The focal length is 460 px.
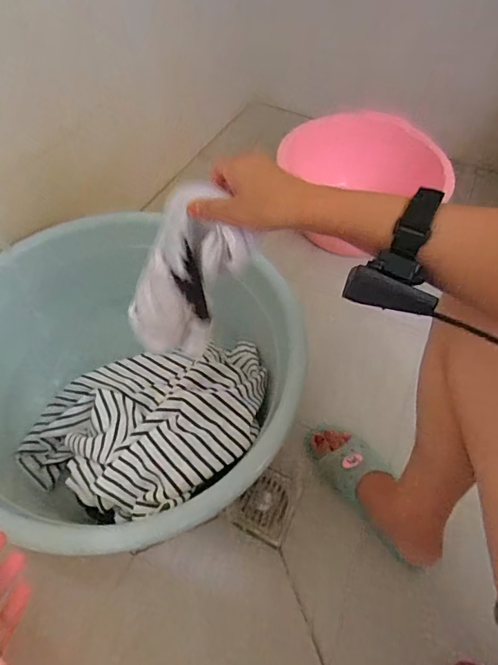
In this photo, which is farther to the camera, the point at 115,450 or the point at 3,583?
the point at 115,450

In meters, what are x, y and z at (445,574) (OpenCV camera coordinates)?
(0.274, 0.336, 0.681)

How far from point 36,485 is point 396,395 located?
0.597m

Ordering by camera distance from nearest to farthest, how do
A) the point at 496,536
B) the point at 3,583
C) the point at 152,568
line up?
1. the point at 3,583
2. the point at 496,536
3. the point at 152,568

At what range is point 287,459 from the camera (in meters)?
0.786

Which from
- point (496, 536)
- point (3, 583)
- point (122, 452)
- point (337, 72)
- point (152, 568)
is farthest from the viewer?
point (337, 72)

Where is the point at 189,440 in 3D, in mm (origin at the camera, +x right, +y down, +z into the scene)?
(-78, 139, 616)

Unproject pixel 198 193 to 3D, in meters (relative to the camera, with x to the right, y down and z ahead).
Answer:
(-0.052, -0.144, 0.466)

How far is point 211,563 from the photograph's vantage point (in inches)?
27.99

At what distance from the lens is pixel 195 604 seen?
68.8 centimetres

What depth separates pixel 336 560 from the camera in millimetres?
715

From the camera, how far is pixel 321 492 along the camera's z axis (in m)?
0.765

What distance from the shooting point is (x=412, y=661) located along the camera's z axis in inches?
25.52

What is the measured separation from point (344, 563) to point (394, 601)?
3.11 inches

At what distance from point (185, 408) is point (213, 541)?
0.235 metres

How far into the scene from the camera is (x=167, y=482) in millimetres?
592

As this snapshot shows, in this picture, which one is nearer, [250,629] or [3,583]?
[3,583]

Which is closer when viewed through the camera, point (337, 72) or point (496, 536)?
point (496, 536)

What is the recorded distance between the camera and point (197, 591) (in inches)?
27.35

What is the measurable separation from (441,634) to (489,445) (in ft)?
1.120

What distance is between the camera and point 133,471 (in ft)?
2.019

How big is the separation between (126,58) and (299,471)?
0.789m

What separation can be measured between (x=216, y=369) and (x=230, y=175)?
32.9cm
